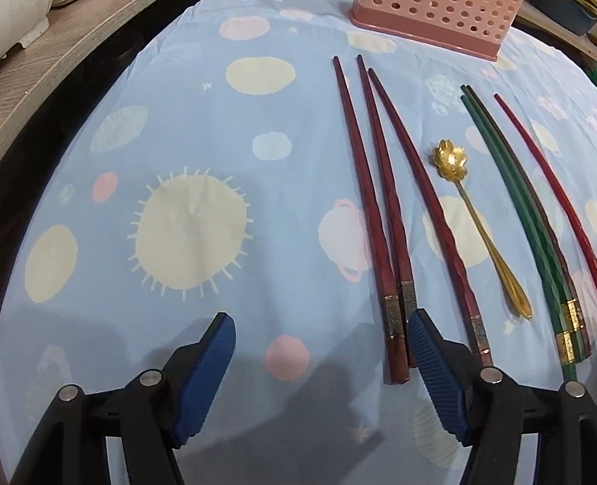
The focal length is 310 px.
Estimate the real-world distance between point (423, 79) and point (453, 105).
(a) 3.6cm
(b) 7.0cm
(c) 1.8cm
a
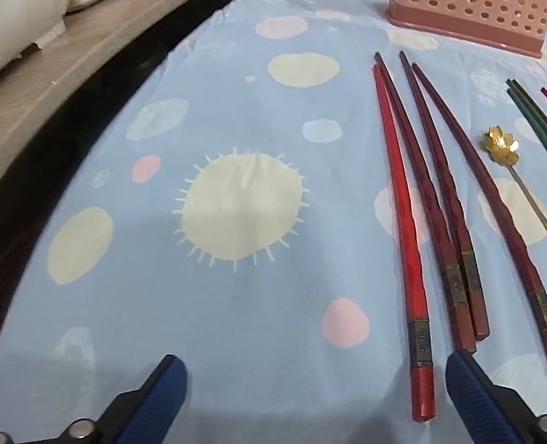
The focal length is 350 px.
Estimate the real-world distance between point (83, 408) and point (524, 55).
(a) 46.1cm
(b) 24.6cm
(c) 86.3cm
a
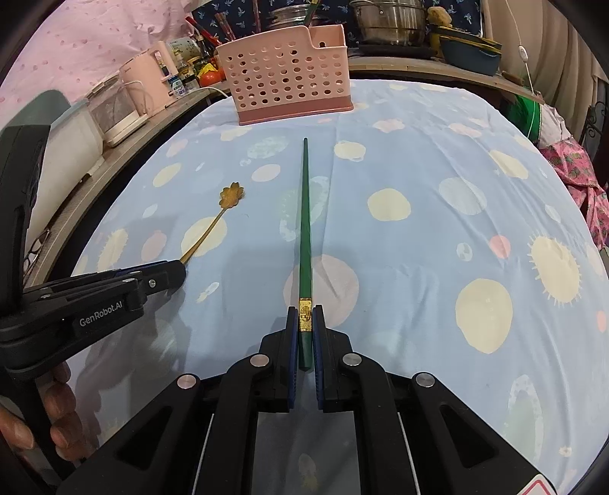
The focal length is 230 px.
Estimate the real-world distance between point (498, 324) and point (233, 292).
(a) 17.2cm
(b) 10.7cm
a
